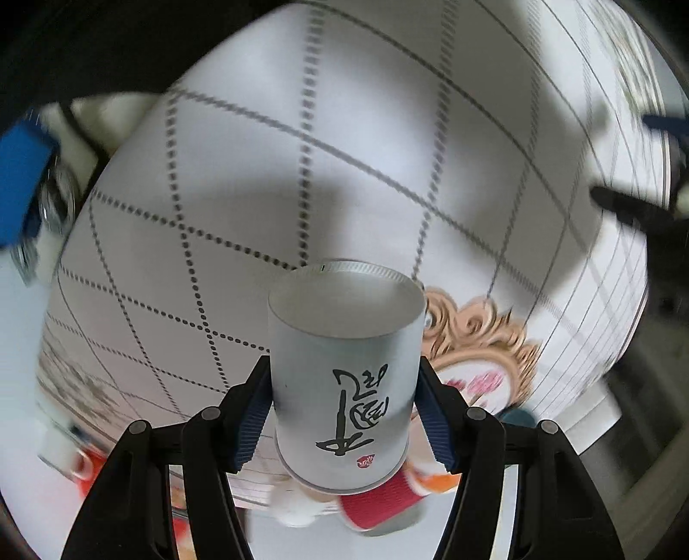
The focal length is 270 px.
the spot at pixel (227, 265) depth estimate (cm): 13.0
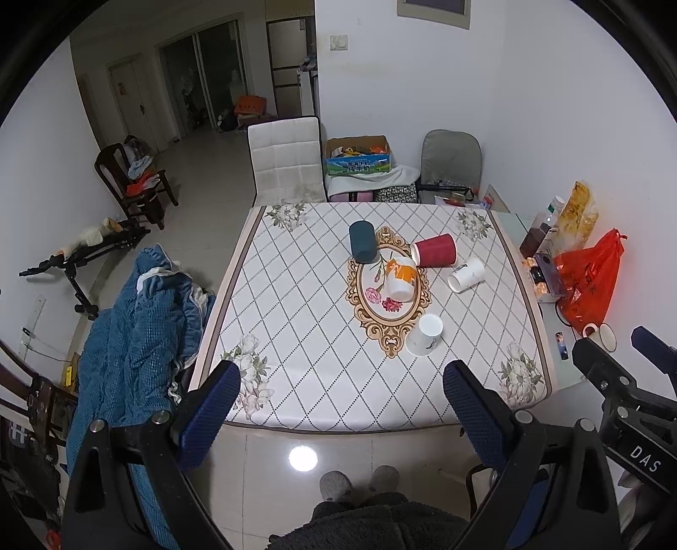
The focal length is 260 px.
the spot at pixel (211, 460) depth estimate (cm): 95.2
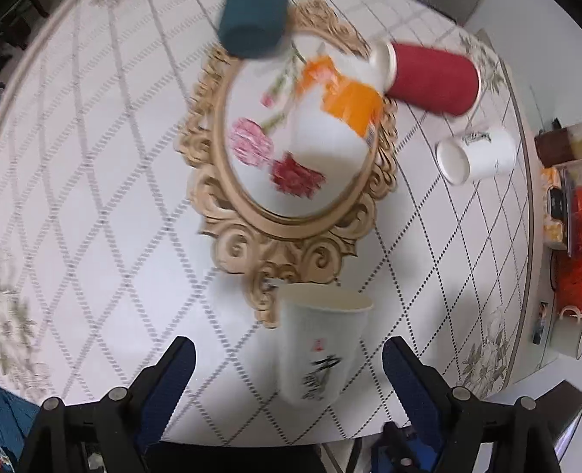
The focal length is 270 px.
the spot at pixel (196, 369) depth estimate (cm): 19.9
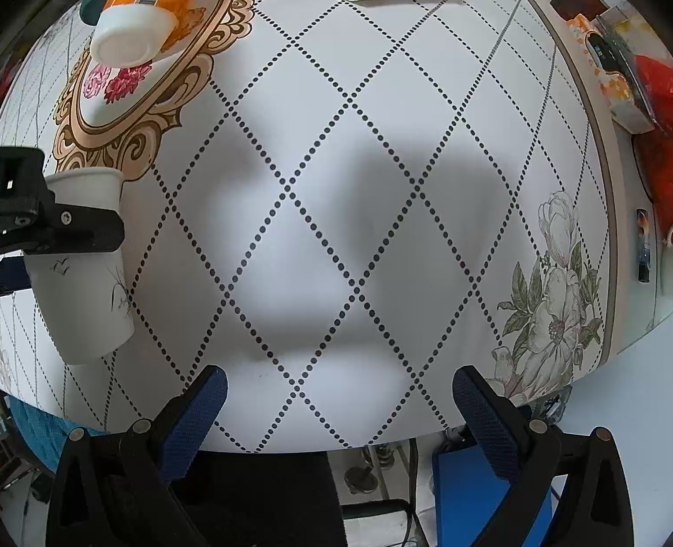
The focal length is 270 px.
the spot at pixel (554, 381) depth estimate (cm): 21.1
